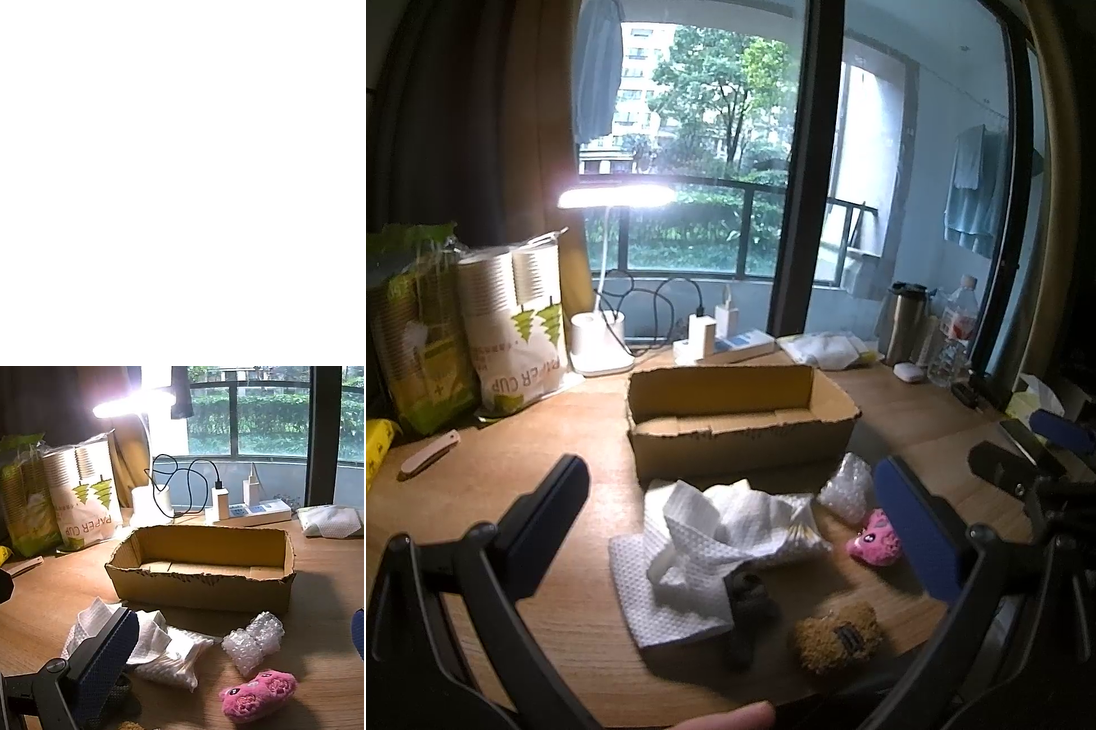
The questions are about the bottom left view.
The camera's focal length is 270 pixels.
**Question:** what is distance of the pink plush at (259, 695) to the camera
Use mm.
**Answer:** Approx. 218 mm

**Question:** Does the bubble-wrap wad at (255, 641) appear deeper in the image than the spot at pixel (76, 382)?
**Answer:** No

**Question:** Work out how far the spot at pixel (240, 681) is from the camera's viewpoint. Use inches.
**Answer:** Approx. 10.7 in

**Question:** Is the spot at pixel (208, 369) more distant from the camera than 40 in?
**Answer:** No

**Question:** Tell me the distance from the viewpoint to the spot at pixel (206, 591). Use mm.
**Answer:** Approx. 352 mm

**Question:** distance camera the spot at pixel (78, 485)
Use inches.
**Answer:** Approx. 20.3 in

